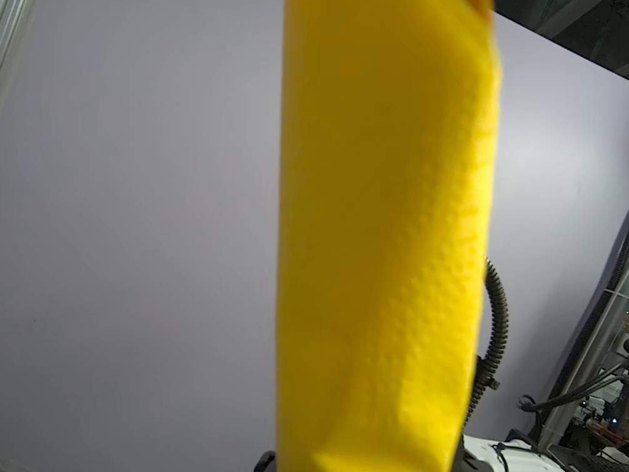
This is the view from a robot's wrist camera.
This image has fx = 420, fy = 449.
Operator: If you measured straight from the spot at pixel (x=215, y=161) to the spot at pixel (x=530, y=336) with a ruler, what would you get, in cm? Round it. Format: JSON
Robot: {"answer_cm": 58}
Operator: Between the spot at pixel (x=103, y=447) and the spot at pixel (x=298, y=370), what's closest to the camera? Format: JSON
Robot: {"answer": "spot at pixel (x=298, y=370)"}
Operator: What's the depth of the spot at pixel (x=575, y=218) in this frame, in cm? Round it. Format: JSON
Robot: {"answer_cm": 69}
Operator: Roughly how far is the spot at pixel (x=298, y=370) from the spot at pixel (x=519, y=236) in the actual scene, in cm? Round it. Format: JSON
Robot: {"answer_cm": 71}
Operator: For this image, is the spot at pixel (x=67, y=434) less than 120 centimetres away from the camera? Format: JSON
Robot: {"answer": true}
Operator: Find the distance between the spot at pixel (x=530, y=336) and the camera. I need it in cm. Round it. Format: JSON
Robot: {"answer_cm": 70}
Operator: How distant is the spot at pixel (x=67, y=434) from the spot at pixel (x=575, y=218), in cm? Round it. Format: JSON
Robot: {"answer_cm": 89}
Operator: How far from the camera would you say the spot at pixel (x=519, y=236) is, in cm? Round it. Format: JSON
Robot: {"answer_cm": 69}
